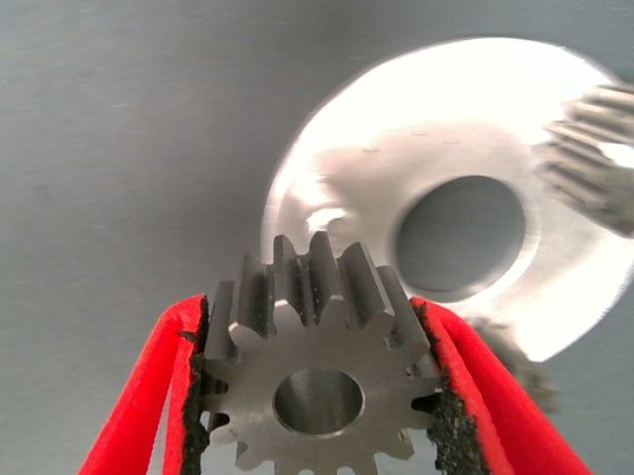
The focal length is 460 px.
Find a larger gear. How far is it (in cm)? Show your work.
Location: (318, 361)
Edges: (205, 355), (429, 355)
Span in pixels = 429 - 205 = 224 px
Real span ≈ 3.6 cm
Distance from the camera = focal length * real span / span in pixels = 460 * 3.6 / 224 = 7.4 cm
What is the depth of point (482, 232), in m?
0.171
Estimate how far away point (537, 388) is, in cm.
15.9
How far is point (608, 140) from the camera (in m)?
0.134
